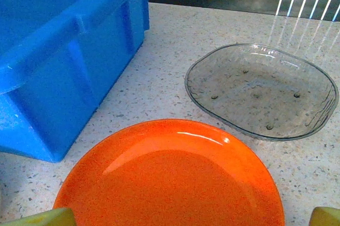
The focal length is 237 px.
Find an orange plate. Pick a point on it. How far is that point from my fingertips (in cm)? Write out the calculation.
Where the fingertips would meet: at (191, 220), depth ≈ 9.3 cm
Orange plate: at (169, 202), depth ≈ 17.2 cm
Ahead = object depth − fingertip depth = 17.2 − 9.3 = 7.9 cm
Right of the fingertips ≈ -1.5 cm
Down from the fingertips ≈ 1.6 cm
Distance = √(ahead² + right² + down²) = √(7.9² + (-1.5)² + 1.6²) = 8.2 cm
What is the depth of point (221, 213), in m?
0.166
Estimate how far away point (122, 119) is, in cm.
23.0
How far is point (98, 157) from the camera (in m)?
0.183
